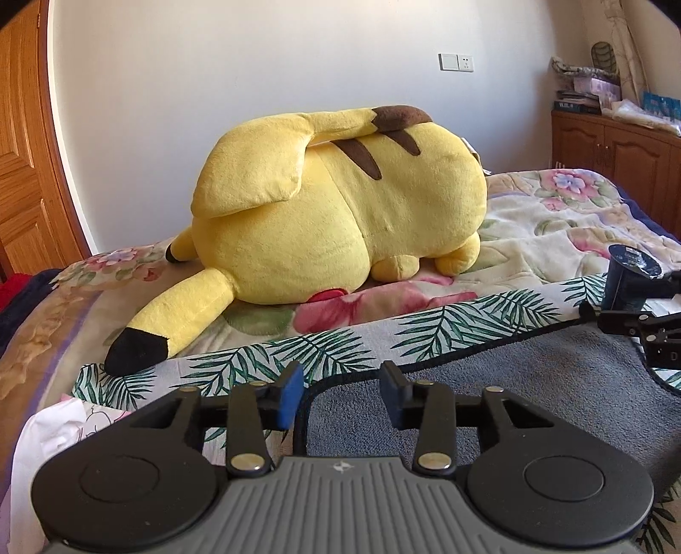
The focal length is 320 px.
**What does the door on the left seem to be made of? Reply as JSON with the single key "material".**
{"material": "wood"}

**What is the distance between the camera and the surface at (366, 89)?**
approx. 111.0 cm

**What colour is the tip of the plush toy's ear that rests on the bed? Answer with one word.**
Black

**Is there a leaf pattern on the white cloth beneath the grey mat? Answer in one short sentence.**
Yes, the white cloth has a pattern of green leaves.

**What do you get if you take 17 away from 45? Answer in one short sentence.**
Taking 17 away from 45 leaves 28.

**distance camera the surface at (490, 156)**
approx. 131.0 cm

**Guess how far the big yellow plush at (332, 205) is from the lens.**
approx. 33.5 cm

